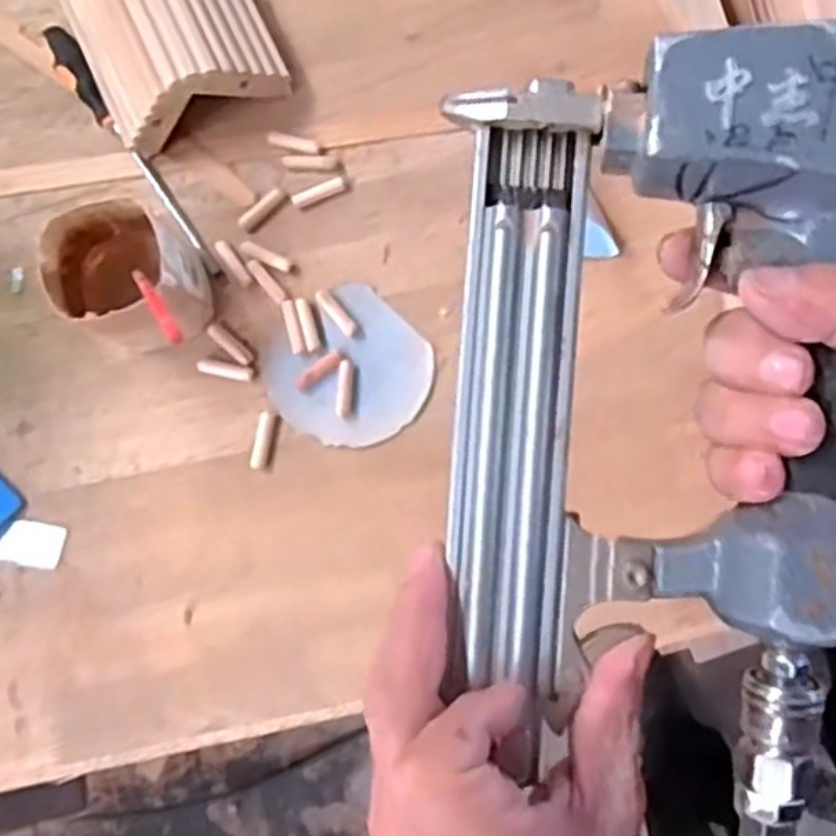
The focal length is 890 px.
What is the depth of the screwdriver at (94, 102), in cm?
66.2
